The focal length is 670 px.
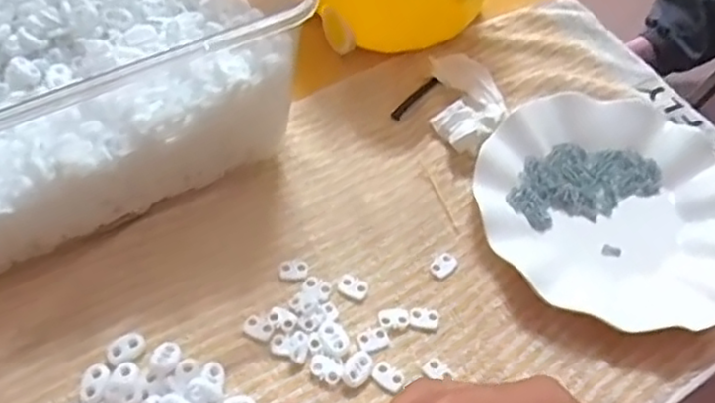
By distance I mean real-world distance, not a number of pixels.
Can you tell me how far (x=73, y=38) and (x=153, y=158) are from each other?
0.142m

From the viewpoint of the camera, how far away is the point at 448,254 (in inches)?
17.24

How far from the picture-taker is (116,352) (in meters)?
0.389

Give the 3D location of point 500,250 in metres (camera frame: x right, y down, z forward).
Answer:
(0.091, 0.031, 0.426)

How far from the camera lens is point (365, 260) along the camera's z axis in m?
0.435

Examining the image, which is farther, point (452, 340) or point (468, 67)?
point (468, 67)

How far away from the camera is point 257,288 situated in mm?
424

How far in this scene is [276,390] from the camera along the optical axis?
0.382m

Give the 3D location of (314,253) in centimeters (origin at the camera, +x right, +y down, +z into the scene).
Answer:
(-2.8, 3.4, 43.7)

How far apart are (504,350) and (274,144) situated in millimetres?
200

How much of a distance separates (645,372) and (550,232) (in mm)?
104

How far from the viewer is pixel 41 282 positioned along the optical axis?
420 millimetres

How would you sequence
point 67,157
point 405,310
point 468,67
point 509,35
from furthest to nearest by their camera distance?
point 509,35
point 468,67
point 405,310
point 67,157

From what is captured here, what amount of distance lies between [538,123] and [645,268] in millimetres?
125

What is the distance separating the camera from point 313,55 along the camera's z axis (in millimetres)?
558

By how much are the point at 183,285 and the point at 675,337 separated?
30.6 centimetres

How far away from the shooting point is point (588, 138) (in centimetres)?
49.0

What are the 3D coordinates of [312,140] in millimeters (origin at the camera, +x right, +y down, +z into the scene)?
(-33, -44, 486)

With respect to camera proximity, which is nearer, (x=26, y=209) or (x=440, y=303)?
(x=26, y=209)

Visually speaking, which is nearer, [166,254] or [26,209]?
[26,209]

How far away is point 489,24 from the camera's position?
573mm

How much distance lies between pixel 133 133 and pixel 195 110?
3.7cm

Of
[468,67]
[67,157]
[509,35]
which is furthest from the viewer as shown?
[509,35]
